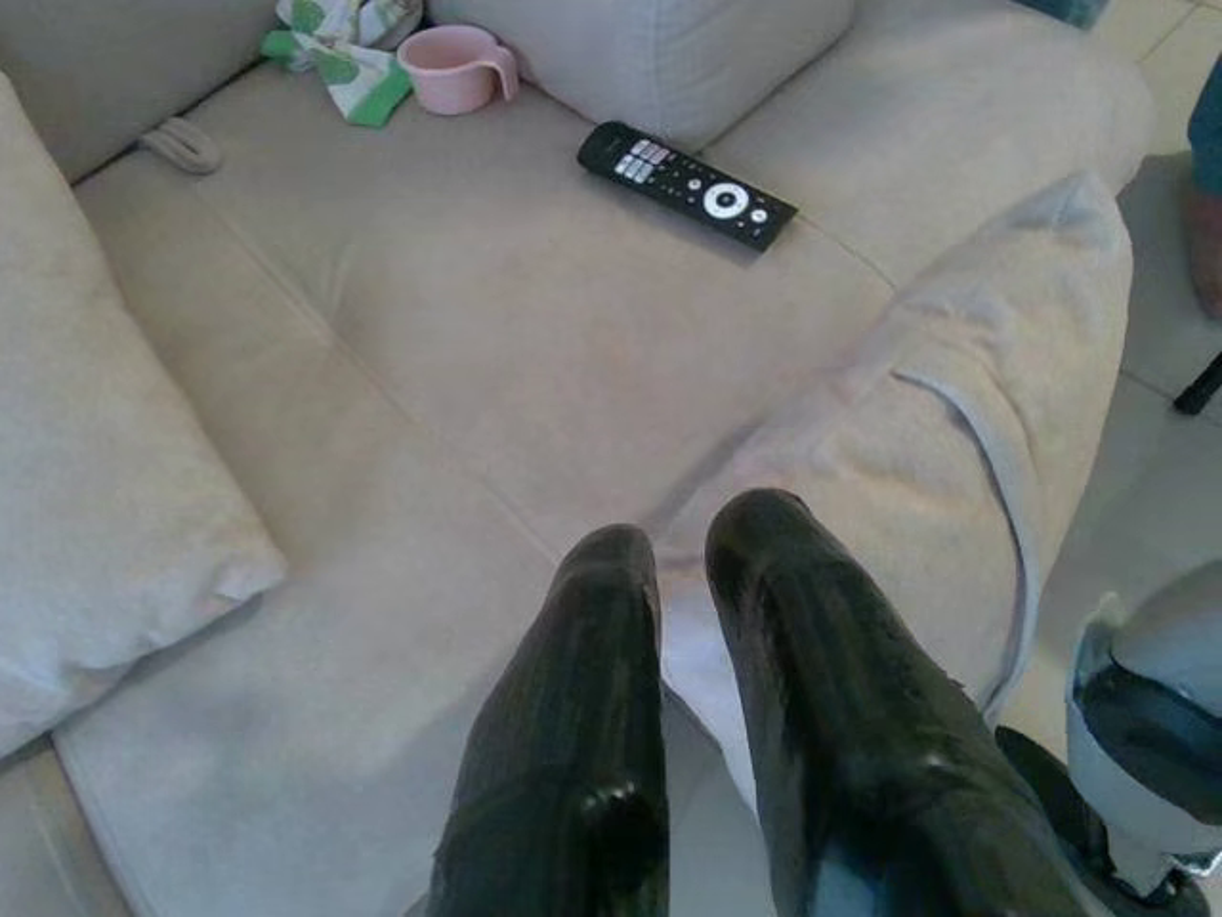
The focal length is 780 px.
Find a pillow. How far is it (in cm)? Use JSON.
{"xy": [134, 539], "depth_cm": 40.4}
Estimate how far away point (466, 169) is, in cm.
59.9
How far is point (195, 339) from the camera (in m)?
0.566
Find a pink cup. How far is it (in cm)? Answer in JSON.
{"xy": [455, 62], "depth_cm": 62.3}
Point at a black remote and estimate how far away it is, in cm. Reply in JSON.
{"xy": [621, 153], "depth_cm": 55.8}
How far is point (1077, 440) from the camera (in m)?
0.342
